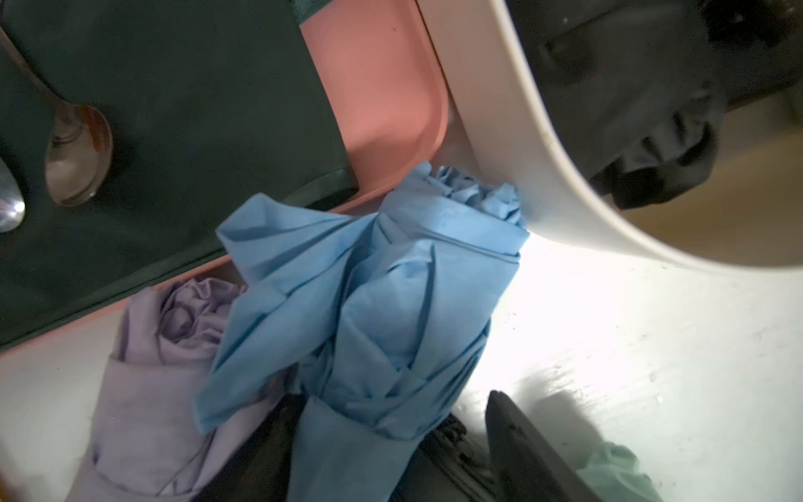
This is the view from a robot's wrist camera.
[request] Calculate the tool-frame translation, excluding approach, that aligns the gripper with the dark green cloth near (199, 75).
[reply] To line the gripper up with the dark green cloth near (199, 75) in its own frame, it should move 9.2 centimetres left and 9.5 centimetres up.
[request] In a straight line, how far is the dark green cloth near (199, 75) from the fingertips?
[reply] The dark green cloth near (199, 75) sits 15.8 centimetres from the gripper's fingertips.
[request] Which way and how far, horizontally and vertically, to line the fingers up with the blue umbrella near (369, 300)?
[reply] To aim the arm at the blue umbrella, jog it 0.7 centimetres left and 4.1 centimetres up.
